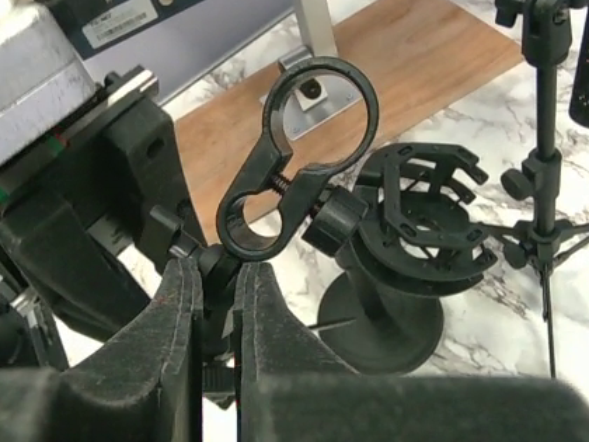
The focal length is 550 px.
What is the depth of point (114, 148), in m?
0.18
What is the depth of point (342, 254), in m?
0.39
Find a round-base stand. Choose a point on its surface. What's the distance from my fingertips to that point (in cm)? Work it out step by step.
Where the fingertips would meet: at (228, 273), depth ≈ 14.9 cm
Round-base stand: at (391, 344), depth ≈ 46.4 cm
Ahead = object depth - fingertip depth = 46.4 - 14.9 = 31.5 cm
Right of the fingertips ≈ 12.5 cm
Down from the fingertips ≈ 10.1 cm
Straight-line distance = √(ahead² + right² + down²) = √(31.5² + 12.5² + 10.1²) = 35.4 cm
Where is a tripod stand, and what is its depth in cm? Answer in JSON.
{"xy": [532, 243], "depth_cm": 41.7}
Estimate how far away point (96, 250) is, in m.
0.18
